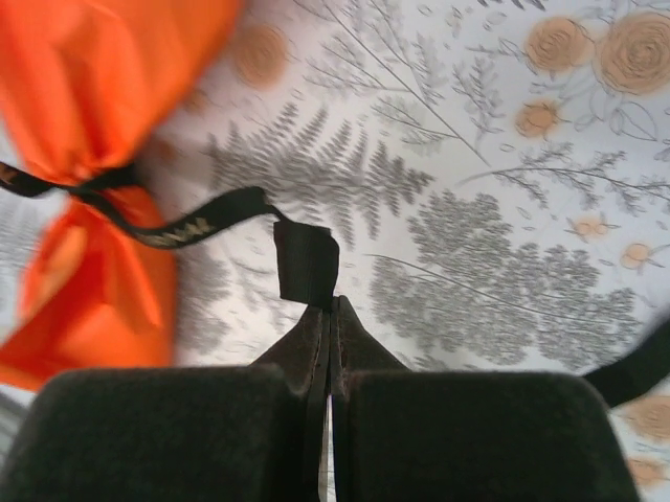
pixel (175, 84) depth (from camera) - 0.232 m.
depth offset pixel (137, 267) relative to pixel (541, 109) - 0.053 m.
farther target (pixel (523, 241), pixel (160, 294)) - Pixel (160, 294).
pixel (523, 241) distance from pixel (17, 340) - 0.328 m.
